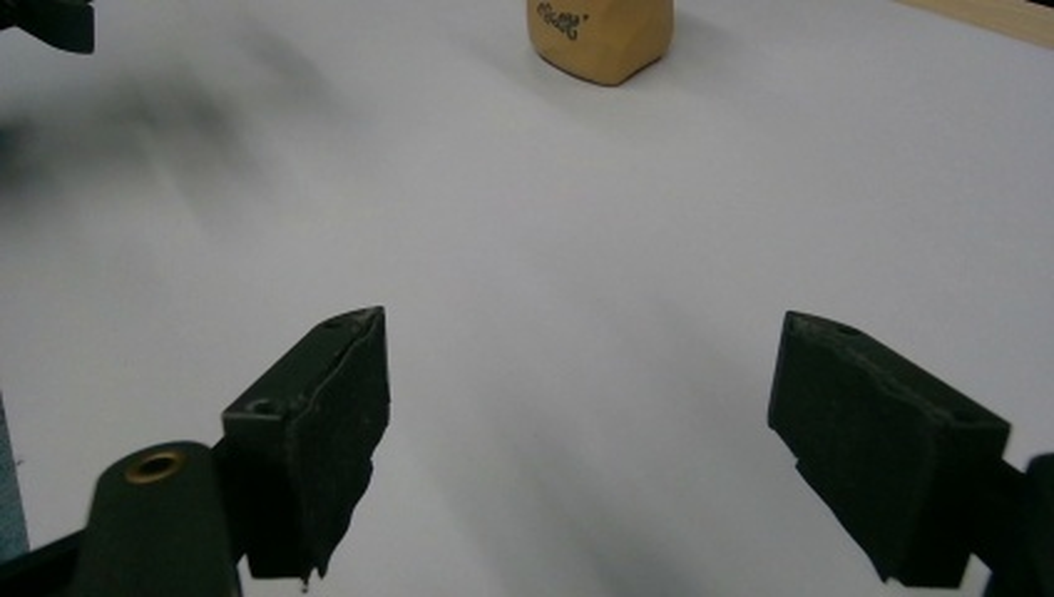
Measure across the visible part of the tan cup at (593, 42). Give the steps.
Physical size ≈ 7.7 cm
Edge pixels: (533, 42), (669, 42)
Apparent size = 669 − 533 = 136 px
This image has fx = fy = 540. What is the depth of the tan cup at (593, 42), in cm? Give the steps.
Depth = focal length × physical size / apparent size = 540 × 7.7 / 136 = 30.6 cm
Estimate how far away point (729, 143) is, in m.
0.266
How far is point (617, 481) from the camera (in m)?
0.174
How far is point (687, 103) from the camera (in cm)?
28.9
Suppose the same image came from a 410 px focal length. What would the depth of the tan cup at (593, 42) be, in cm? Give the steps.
Depth = focal length × physical size / apparent size = 410 × 7.7 / 136 = 23.2 cm
